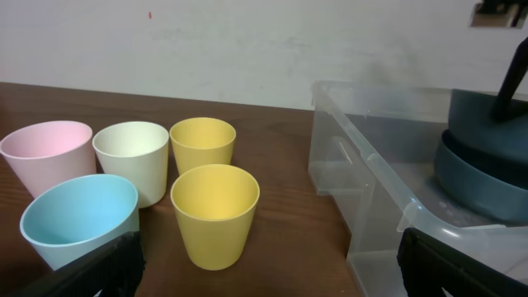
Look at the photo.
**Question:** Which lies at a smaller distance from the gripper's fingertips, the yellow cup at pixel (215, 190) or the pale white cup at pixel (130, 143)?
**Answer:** yellow cup

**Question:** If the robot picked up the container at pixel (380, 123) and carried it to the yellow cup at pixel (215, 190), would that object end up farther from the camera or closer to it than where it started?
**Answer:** closer

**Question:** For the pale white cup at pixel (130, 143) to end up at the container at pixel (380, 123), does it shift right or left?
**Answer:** right

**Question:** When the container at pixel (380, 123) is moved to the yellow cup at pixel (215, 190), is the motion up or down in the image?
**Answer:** down

